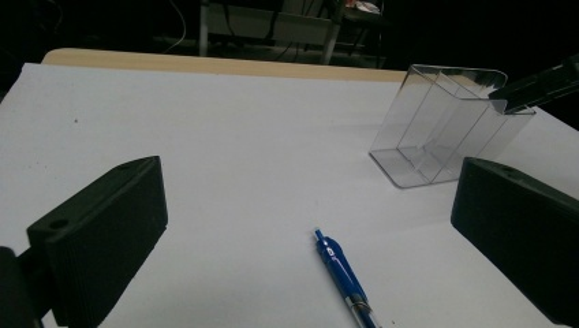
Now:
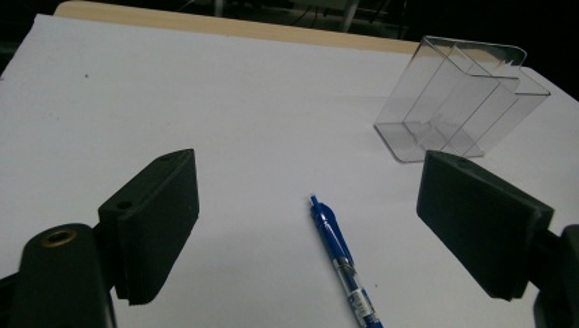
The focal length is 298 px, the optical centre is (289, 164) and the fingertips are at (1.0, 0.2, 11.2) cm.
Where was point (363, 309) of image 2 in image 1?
out of view
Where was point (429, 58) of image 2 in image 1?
[418, 84]
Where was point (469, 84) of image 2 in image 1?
[459, 107]
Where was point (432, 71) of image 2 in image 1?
[421, 97]
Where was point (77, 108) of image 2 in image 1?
[65, 154]
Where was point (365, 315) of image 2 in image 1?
out of view
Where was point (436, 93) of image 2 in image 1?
[427, 118]
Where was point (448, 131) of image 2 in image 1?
[443, 155]
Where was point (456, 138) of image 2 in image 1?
[452, 162]
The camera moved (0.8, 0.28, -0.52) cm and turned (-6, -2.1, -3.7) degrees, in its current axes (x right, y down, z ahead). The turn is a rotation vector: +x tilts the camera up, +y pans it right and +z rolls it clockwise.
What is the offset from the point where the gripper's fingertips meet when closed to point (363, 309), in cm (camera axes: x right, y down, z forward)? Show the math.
In image 1: out of view, so can't triangulate
Depth by eye ≈ 17.9 cm
Right of the camera = (x − centre x) × depth ÷ focal length = (363 − 289) × 17.9 ÷ 298 = 4.4 cm
Down from the camera = (y − centre y) × depth ÷ focal length = (309 − 164) × 17.9 ÷ 298 = 8.7 cm
From the fingertips = (right, down, depth) − fingertips = (4.4, 8.7, 17.9) − (1.0, 0.2, 11.2) = (3.4, 8.5, 6.7) cm
Would the fingertips close on that exact spot? no
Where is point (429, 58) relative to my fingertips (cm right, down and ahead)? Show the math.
In image 1: (418, 84)
Lens distortion: small
Without the rotation = (418, 84) rotated by (6, 2.1, 3.7) degrees = (442, 57)
Shift in x = 442 − 429 = 13 px
Pixels from centre = 442 − 289 = 153 px
Depth = (focal length × move right − pixels from centre × move ahead) ÷ shift = (298 × 0.8 − 153 × (-0.52)) ÷ 13 = (238.4 − (-79.56)) ÷ 13 = 317.96 ÷ 13 = 24.5 cm
Right of the camera = (x − centre x) × depth ÷ focal length = (429 − 289) × 24.5 ÷ 298 = 11.5 cm
Down from the camera = (y − centre y) × depth ÷ focal length = (58 − 164) × 24.5 ÷ 298 = -8.7 cm
From the fingertips = (right, down, depth) − fingertips = (11.5, -8.7, 24.5) − (1.0, 0.2, 11.2) = (10.5, -8.9, 13.3) cm
Would the fingertips close on that exact spot? no
